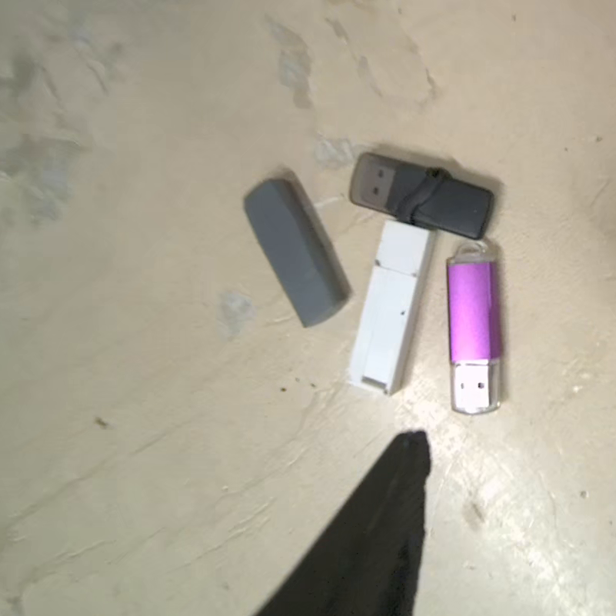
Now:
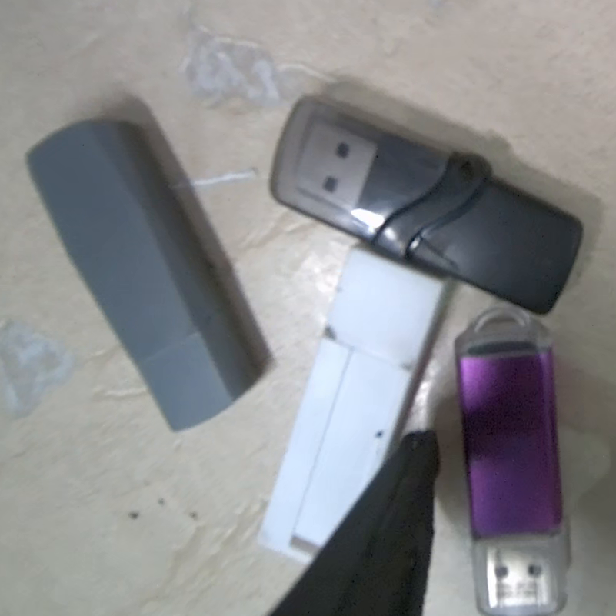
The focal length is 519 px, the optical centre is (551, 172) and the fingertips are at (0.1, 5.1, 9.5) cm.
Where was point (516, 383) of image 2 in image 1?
[468, 276]
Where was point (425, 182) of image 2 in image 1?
[417, 182]
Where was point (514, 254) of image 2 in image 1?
[460, 211]
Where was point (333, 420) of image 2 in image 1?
[380, 307]
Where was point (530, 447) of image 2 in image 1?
[476, 309]
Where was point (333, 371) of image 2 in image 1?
[379, 281]
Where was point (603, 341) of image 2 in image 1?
[514, 256]
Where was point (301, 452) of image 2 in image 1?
[366, 327]
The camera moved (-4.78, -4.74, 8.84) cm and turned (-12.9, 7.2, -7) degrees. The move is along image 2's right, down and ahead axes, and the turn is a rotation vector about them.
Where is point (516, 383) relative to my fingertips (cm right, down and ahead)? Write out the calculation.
Match in image 1: (468, 276)
Lens distortion: small
Corrected for the turn = (468, 276) rotated by (12.9, -7.2, 7) degrees = (396, 144)
Shift in y = 144 - 383 = -239 px
Pixels from centre = 144 - 172 = -28 px
Depth = (focal length * move down - pixels from centre * move ahead) / shift = (519 * (-4.74) - (-28) * 8.84) / (-239) = (-2460.06 - (-247.52)) / (-239) = -2212.54 / (-239) = 9.3 cm
Right of the camera ≈ -0.6 cm
Down from the camera ≈ 3.5 cm
From the fingertips = (right, down, depth) - fingertips = (-0.6, 3.5, 9.3) - (0.1, 5.1, 9.5) = (-0.7, -1.6, -0.2) cm
Between the fingers? maybe
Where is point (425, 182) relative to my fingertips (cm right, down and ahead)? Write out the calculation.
Match in image 1: (417, 182)
Lens distortion: small
Corrected for the turn = (417, 182) rotated by (12.9, -7.2, 7) degrees = (347, 40)
Shift in y = 40 - 182 = -142 px
Pixels from centre = 40 - 172 = -132 px
Depth = (focal length * move down - pixels from centre * move ahead) / shift = (519 * (-4.74) - (-132) * 8.84) / (-142) = (-2460.06 - (-1166.88)) / (-142) = -1293.18 / (-142) = 9.1 cm
Right of the camera = (x - centre x) * depth / focal length = (425 - 551) * 9.1 / 519 = -2.2 cm
Down from the camera = (y - centre y) * depth / focal length = (182 - 172) * 9.1 / 519 = 0.2 cm
From the fingertips = (right, down, depth) - fingertips = (-2.2, 0.2, 9.1) - (0.1, 5.1, 9.5) = (-2.3, -4.9, -0.4) cm
Between the fingers? no
